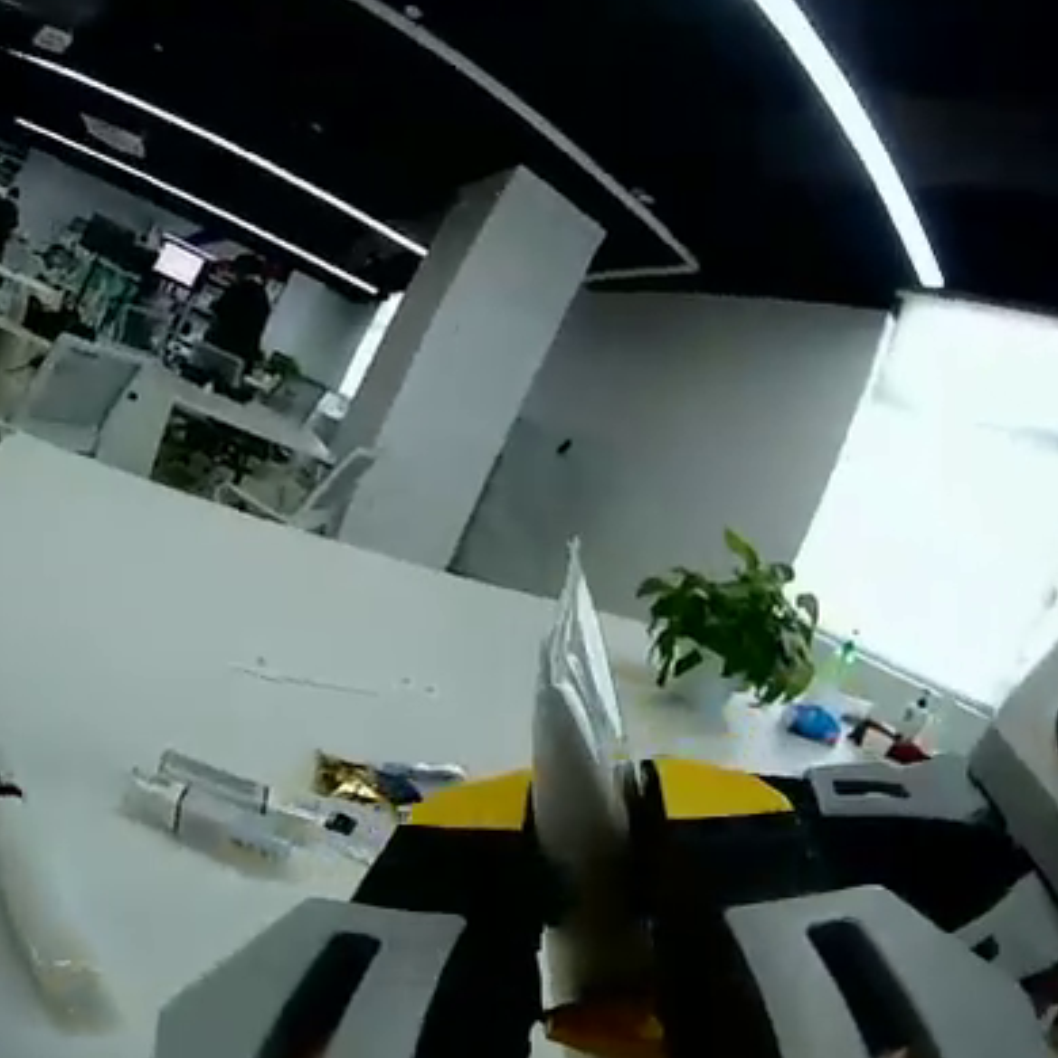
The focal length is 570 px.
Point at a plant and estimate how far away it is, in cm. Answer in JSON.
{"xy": [739, 619], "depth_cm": 104.3}
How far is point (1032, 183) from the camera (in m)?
1.650
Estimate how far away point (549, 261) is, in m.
3.272
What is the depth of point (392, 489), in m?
3.069
